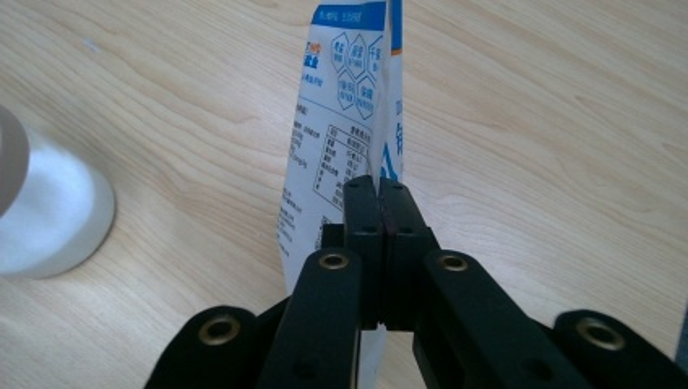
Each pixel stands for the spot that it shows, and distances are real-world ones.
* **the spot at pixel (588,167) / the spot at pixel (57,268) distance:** 14 in
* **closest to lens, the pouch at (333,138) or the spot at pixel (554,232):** the pouch at (333,138)
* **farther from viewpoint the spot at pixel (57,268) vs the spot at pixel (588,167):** the spot at pixel (588,167)
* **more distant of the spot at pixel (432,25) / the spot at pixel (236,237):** the spot at pixel (432,25)
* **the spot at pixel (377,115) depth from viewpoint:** 5 in
